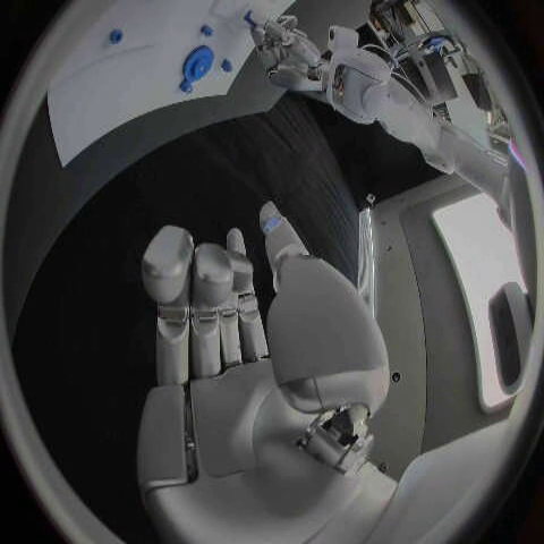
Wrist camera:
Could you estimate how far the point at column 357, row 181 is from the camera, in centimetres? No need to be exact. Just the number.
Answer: 257
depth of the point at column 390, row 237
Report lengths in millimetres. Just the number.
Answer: 1806
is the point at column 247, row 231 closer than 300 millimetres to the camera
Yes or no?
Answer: No
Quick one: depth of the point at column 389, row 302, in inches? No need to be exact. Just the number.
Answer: 52
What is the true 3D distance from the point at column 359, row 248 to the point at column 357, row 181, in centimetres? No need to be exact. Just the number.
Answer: 134
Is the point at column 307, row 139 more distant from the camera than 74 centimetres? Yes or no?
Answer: Yes
